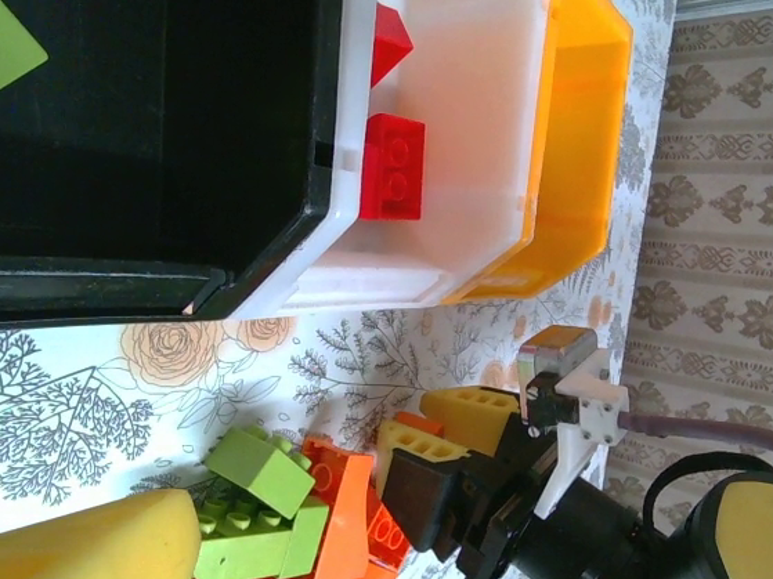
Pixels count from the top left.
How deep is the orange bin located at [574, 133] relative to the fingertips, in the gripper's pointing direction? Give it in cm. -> Approx. 29.6 centimetres.
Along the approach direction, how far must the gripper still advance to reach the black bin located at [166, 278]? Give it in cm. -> Approximately 7.4 centimetres.
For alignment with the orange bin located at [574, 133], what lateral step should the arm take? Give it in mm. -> My estimate is 80 millimetres to the right.
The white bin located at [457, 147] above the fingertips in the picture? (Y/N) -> Y.
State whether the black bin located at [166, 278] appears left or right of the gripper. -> Confirmed: left.
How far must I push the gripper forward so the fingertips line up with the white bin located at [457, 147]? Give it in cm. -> 20.2 centimetres or so.
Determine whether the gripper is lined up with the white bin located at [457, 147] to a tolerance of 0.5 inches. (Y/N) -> N
